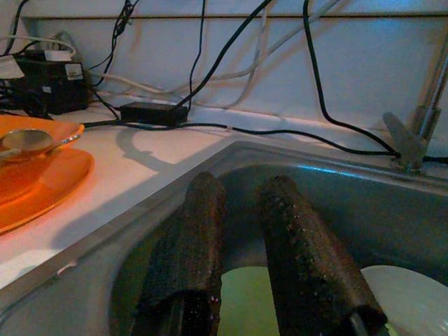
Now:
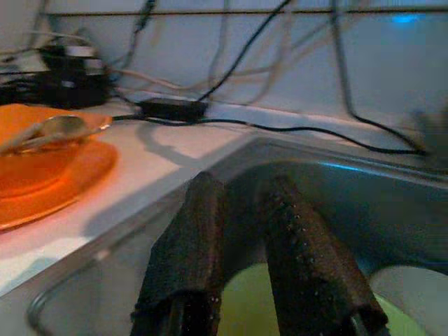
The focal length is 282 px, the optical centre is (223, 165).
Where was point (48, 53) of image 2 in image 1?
[25, 58]
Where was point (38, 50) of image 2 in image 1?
[14, 56]
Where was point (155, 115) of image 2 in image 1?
[135, 120]
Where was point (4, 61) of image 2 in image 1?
out of view
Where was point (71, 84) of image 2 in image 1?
[49, 89]
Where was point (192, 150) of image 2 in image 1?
[170, 155]
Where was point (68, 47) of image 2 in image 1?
[47, 51]
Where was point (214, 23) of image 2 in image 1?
[192, 27]
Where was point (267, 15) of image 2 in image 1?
[244, 20]
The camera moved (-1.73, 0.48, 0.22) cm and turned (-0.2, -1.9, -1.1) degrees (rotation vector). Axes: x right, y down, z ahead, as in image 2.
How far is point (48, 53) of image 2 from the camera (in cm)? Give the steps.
Same point in image 1: (25, 58)
Lens distortion: small
Corrected for the turn = (25, 58) rotated by (0.2, 1.9, 1.1) degrees = (40, 56)
Disparity in x = 40 - 48 = -8 px, too small to triangulate
Depth by eye ~ 59.7 cm
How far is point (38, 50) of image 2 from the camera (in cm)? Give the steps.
Same point in image 1: (14, 56)
Lens distortion: small
Corrected for the turn = (14, 56) rotated by (0.2, 1.9, 1.1) degrees = (30, 54)
Disparity in x = 30 - 38 = -8 px, too small to triangulate
Depth by eye ~ 59.2 cm
